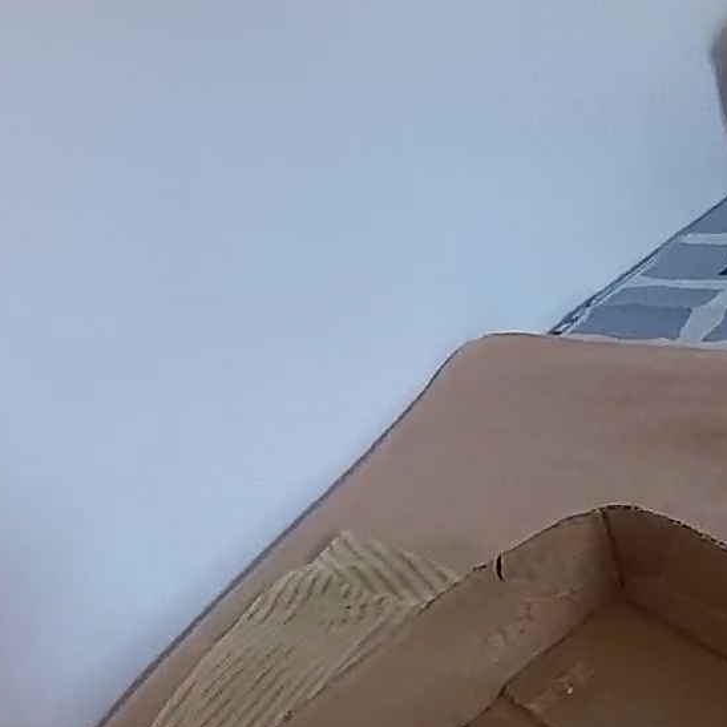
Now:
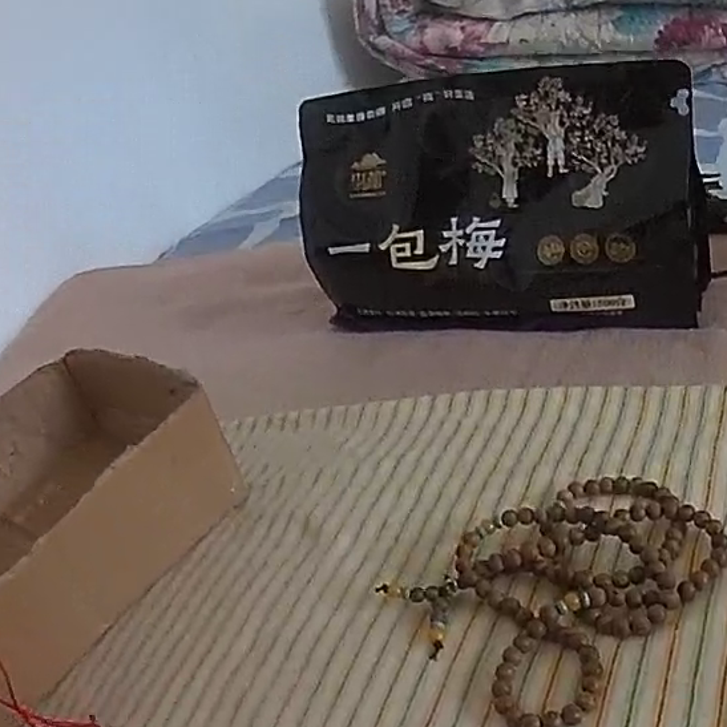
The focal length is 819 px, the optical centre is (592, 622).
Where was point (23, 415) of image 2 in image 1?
[543, 572]
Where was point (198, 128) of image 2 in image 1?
[604, 178]
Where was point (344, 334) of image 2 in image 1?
out of view
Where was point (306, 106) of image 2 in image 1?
out of view
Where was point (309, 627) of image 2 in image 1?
out of view
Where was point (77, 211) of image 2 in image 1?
[485, 260]
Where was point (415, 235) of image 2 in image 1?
out of view
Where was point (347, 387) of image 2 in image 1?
out of view
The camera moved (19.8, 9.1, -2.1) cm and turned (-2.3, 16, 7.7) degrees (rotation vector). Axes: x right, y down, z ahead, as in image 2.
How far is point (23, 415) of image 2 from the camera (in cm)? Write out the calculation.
Match in image 1: (543, 572)
Lens distortion: too large to triangulate
Estimated depth ≈ 37.6 cm
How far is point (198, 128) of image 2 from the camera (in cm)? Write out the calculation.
Match in image 1: (604, 178)
Lens distortion: too large to triangulate
Estimated depth ≈ 75.6 cm
